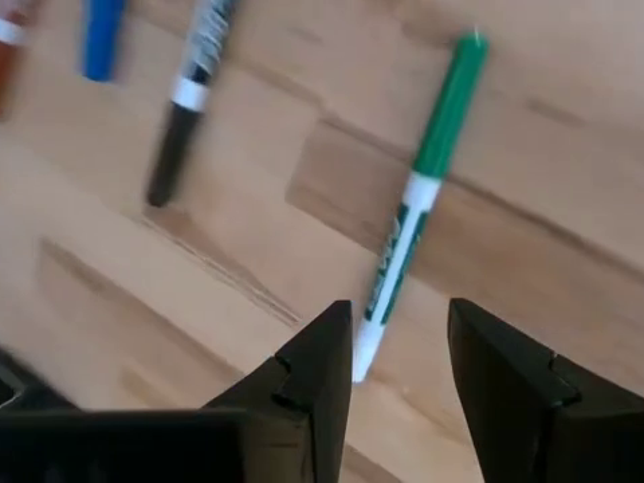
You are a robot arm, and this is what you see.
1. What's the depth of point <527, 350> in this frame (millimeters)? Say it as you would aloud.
Seventy-three millimetres.
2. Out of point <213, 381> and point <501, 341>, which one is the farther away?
Point <213, 381>.
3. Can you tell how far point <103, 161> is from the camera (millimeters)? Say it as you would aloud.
Two hundred fifteen millimetres.
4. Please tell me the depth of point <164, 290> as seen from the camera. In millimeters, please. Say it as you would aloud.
Two hundred twenty millimetres.
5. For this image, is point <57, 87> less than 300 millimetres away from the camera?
Yes.
